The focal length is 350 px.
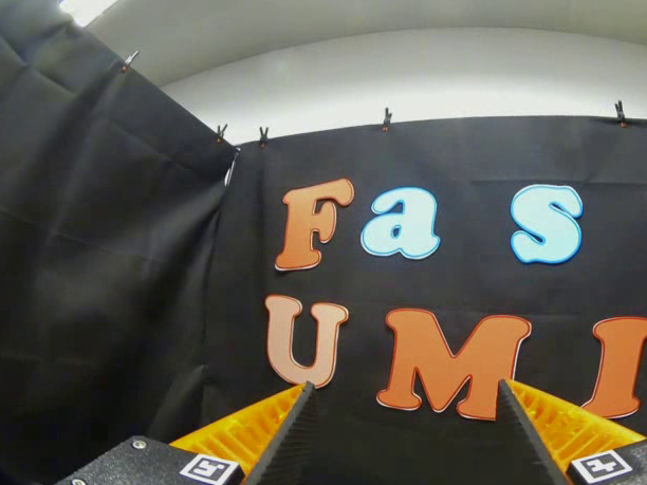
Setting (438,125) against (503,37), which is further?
(503,37)

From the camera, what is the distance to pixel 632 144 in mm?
626

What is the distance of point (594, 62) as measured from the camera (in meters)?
1.355

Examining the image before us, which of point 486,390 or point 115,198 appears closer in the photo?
point 486,390

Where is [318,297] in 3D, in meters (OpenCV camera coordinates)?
(-0.017, 0.172, 0.942)

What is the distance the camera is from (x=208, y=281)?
1.186 metres

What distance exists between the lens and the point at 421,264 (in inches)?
32.47

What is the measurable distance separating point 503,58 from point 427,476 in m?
2.354

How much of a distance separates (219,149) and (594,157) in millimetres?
1323

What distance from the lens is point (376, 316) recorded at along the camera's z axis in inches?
32.77

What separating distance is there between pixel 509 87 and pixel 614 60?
86.8 cm

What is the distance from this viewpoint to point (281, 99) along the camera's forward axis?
2.233 metres

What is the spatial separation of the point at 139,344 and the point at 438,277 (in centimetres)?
91.4

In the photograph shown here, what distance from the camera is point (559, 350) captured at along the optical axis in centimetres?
58.0

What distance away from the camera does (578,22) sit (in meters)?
1.375

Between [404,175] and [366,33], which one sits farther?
[366,33]

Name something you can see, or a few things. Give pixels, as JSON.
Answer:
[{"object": "black cloth wall", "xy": [68, 272]}]

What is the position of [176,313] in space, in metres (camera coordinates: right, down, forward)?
(-0.503, 0.260, 1.062)
